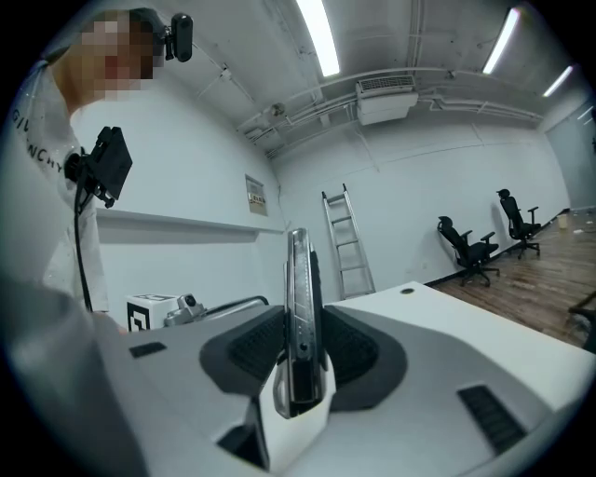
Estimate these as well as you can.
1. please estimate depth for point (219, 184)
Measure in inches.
Estimated at 53.0 inches.
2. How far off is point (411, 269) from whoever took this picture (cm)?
Approximately 194.1 centimetres.
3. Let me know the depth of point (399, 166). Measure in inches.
That's 80.0 inches.
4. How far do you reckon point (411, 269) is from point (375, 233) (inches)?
Close to 34.5 inches.
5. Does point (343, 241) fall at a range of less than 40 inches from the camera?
No.
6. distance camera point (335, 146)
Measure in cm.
Its depth is about 237.3 centimetres.
